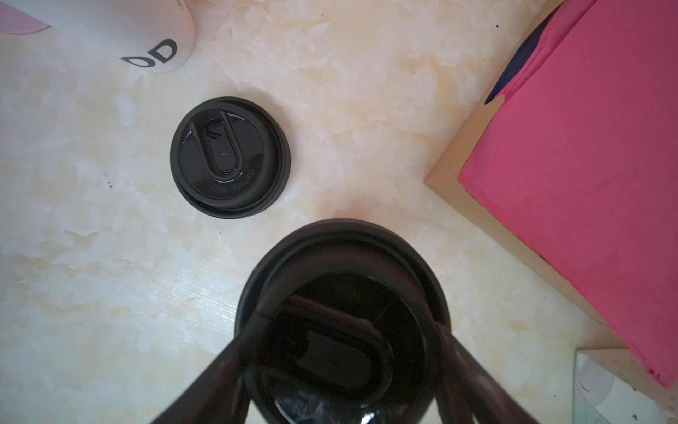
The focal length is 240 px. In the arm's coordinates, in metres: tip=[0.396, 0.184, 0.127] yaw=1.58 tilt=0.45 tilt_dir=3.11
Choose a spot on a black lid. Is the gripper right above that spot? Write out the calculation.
Black lid: pixel (229, 153)
Spot straight below the gripper: (340, 337)
Error right in the picture ~ -0.080 m
Error up in the picture ~ 0.083 m
Picture right, in the arm's axes = (cos(yaw), sin(yaw)) = (cos(1.58), sin(1.58)) = (-0.009, 1.000)
Picture up, in the arm's axes = (-sin(yaw), cos(yaw)) = (-1.000, -0.009)
Move = error right * picture right + error up * picture up = -0.080 * (-0.009, 1.000) + 0.083 * (-1.000, -0.009) = (-0.082, -0.081) m
Target = tip + move = (0.396, 0.184) + (-0.082, -0.081) = (0.314, 0.103) m
Distance to move = sqrt((-0.082)**2 + (-0.081)**2) = 0.115 m
Lined up (within 0.02 m)? 0.115 >= 0.02, so no
